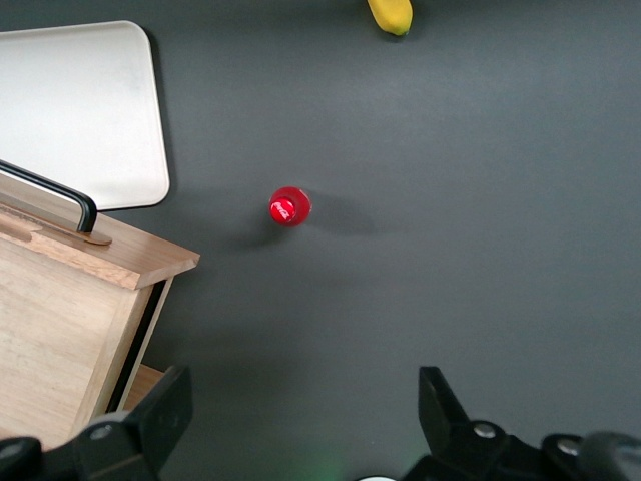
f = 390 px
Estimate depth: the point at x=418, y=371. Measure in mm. 629
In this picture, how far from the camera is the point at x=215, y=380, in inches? 24.9
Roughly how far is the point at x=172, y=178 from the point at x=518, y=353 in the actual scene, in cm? 61.8
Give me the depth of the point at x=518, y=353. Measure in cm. 62.6
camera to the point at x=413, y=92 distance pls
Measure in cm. 57.5
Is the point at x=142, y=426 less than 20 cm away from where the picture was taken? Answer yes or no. Yes
